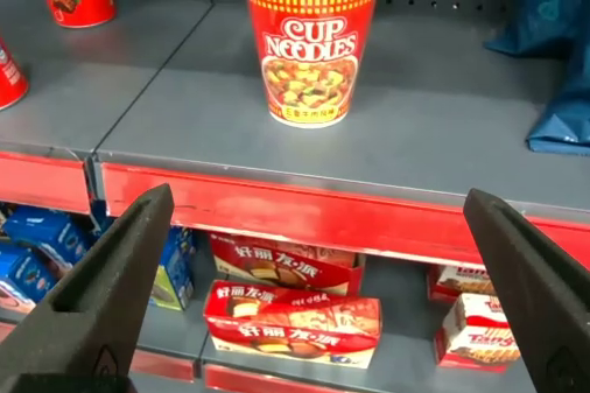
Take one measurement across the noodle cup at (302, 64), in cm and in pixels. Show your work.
True span ~ 7.2 cm
Endpoints: (260, 64), (359, 64)
Span in the image = 359 - 260 = 99 px
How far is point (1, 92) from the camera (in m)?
0.308
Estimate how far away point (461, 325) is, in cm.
51.9
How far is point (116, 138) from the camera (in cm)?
29.6
